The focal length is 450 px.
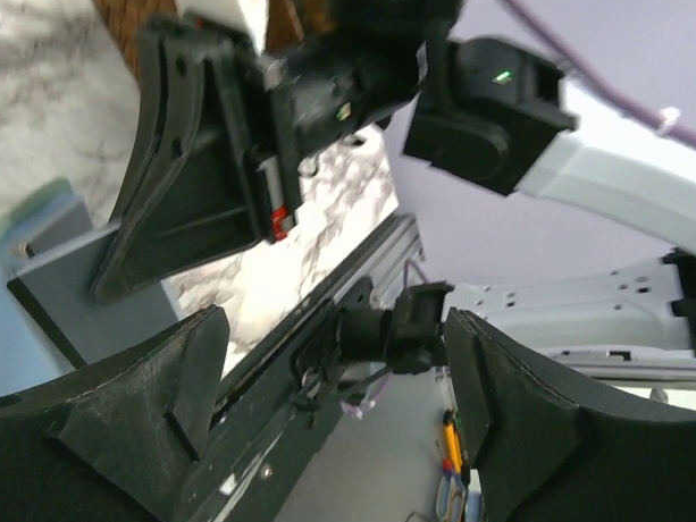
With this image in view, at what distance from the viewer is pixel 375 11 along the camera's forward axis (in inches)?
8.24

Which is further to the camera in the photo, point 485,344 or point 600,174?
point 600,174

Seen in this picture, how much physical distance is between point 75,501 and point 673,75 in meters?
0.698

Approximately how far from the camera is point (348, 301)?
0.551m

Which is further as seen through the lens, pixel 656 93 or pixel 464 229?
pixel 464 229

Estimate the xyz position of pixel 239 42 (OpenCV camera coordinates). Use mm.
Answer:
(-44, -89, 181)

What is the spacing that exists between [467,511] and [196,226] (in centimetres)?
79.2

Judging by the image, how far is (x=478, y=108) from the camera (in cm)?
22.5

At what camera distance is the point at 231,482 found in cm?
37.1

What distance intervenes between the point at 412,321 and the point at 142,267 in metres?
0.294

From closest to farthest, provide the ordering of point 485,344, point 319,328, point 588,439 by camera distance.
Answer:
point 588,439 < point 485,344 < point 319,328

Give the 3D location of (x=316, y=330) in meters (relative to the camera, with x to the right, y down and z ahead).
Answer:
(-0.035, 0.077, 0.489)

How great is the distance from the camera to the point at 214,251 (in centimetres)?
22.9

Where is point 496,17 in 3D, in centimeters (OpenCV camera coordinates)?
(19.9, -32.6, 58.8)

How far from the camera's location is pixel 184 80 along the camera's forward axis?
17.5 cm

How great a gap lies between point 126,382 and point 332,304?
0.442 meters

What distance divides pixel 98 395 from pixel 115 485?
1.8 centimetres

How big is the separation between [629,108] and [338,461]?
17.72 inches

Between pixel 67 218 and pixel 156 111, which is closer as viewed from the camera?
pixel 156 111

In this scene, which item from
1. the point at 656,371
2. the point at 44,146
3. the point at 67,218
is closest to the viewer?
the point at 67,218

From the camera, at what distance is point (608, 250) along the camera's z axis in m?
0.660

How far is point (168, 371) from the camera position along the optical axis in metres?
0.103

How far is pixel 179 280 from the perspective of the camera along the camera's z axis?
0.341 meters
